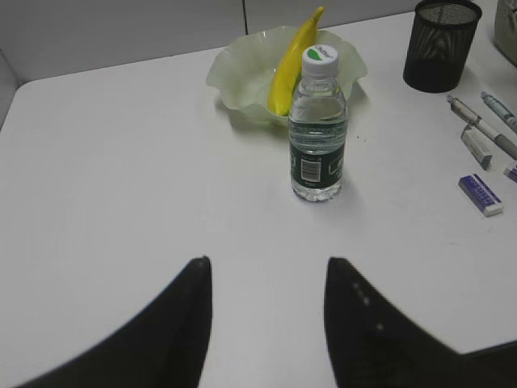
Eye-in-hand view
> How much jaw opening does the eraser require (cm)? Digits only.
2.3
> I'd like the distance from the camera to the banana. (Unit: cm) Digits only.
56.9
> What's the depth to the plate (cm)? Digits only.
59.4
